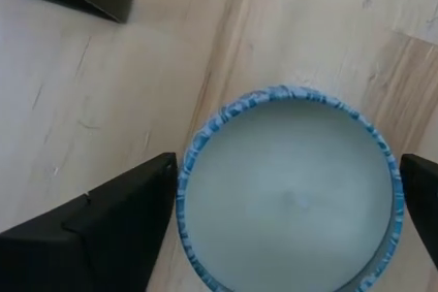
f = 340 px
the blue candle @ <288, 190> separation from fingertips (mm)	17
